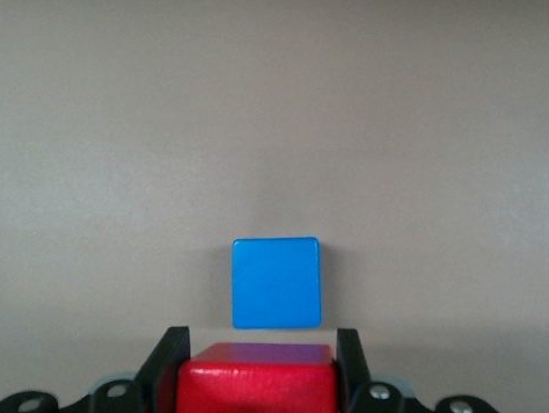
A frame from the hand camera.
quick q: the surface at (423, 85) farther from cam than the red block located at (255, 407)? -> Yes
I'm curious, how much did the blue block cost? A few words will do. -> Can't tell from the photo.
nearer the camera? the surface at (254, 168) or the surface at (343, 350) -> The surface at (343, 350)
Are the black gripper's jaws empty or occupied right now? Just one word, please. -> Occupied
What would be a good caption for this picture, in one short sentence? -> A black gripper holds a red block in front of a blue one.
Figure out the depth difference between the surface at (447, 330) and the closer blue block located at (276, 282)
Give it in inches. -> 1.6 inches
